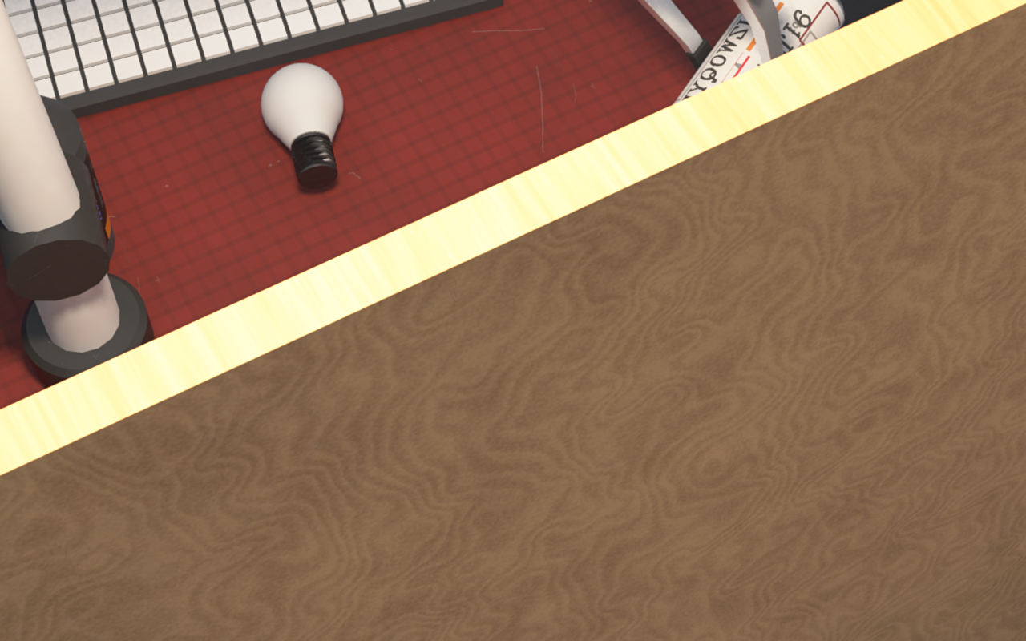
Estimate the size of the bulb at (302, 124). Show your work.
Real size ~ 7.8 cm
Edges: (302, 63), (302, 185)
Size in the image = 185 - 63 = 122 px
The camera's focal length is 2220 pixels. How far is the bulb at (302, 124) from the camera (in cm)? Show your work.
Distance from the camera = focal length * real size / size in the image = 2220 * 7.8 / 122 = 141.9 cm
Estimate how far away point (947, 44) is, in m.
0.713
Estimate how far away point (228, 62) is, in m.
1.421
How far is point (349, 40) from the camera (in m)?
1.436
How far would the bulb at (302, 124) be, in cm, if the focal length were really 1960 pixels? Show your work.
Distance from the camera = focal length * real size / size in the image = 1960 * 7.8 / 122 = 125.3 cm
